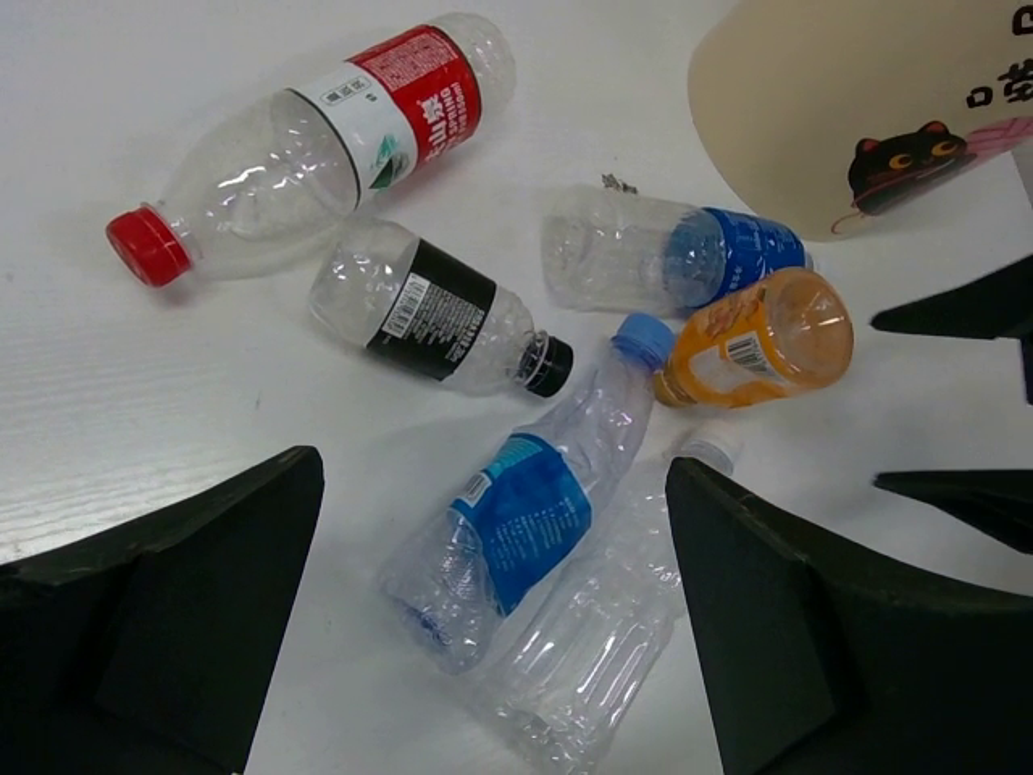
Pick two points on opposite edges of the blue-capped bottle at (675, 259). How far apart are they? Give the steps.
Actual size ~ 7.7 cm
Edge pixels: (667, 316), (684, 205)
Size in the image = sqrt((684 - 667)**2 + (316 - 205)**2) = 112 px
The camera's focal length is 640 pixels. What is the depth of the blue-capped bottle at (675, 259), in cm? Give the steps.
Depth = focal length * actual size / size in the image = 640 * 7.7 / 112 = 44.0 cm
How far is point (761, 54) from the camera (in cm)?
43.2
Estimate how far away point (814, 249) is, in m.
0.513
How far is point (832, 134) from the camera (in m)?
0.420
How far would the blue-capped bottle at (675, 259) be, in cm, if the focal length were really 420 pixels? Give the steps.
Depth = focal length * actual size / size in the image = 420 * 7.7 / 112 = 28.9 cm
